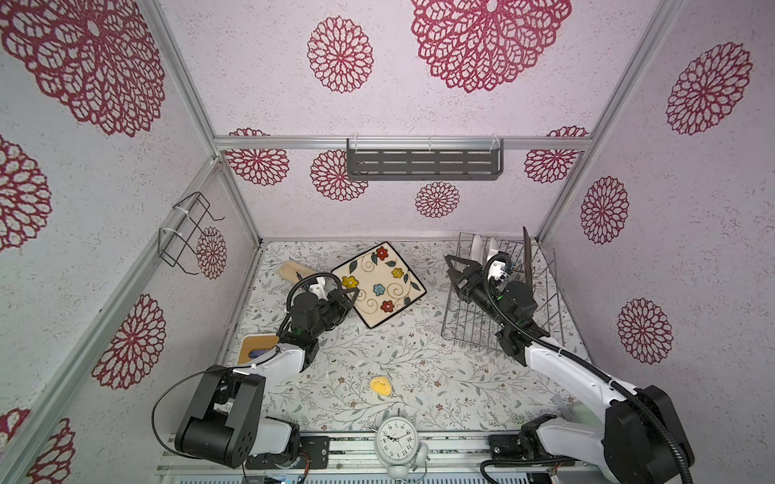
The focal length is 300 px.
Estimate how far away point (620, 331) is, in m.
0.882
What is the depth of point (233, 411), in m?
0.437
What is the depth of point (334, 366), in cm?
90.5
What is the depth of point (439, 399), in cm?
84.8
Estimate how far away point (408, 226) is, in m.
1.246
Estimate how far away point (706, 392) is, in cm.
64.4
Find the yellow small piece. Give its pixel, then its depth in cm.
(380, 384), 84.3 cm
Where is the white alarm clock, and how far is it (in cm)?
(397, 443), 73.4 cm
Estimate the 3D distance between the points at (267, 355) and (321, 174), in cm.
69.3
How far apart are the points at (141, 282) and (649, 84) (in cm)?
130.9
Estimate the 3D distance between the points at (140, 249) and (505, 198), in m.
1.136
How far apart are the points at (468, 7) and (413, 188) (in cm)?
52.1
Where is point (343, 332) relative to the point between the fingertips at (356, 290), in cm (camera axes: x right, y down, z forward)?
-5.3, 14.6, 11.1
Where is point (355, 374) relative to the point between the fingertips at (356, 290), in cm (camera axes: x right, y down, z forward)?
-0.5, 25.2, 2.4
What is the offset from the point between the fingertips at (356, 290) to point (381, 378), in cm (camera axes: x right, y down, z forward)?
7.2, 25.3, -0.5
